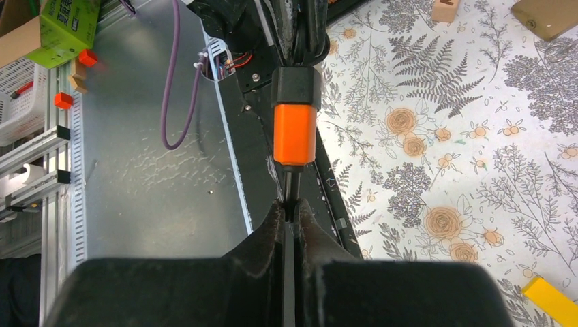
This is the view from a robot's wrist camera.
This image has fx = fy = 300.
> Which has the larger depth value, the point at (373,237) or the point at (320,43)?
the point at (373,237)
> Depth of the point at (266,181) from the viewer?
around 0.457 m
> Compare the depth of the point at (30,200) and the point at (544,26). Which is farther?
the point at (30,200)
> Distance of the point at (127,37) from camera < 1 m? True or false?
true
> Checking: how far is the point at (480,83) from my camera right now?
around 0.390 m
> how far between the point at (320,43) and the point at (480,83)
around 0.354 m
